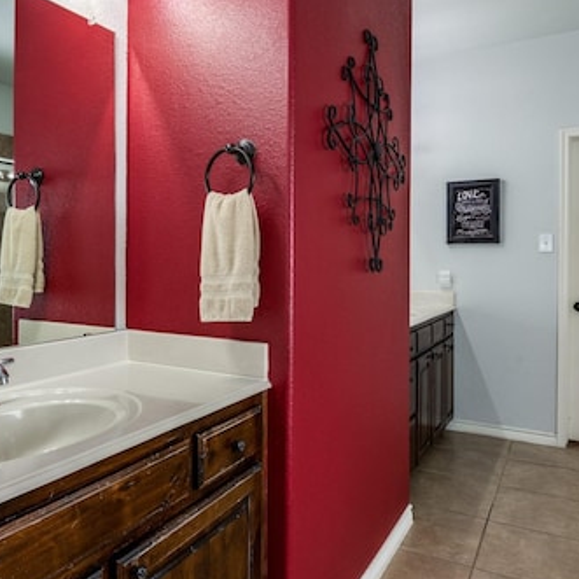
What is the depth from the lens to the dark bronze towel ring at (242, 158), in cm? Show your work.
Edges: (248, 140), (249, 192)
True size parallel to the image plane ≈ 14.5 cm
Size in pixels = sqrt((249 - 248)^2 + (192 - 140)^2) = 52 px
Focal length ≈ 540 px
Distance from the camera = focal length * true size / size in pixels = 540 * 14.5 / 52 = 150.6 cm
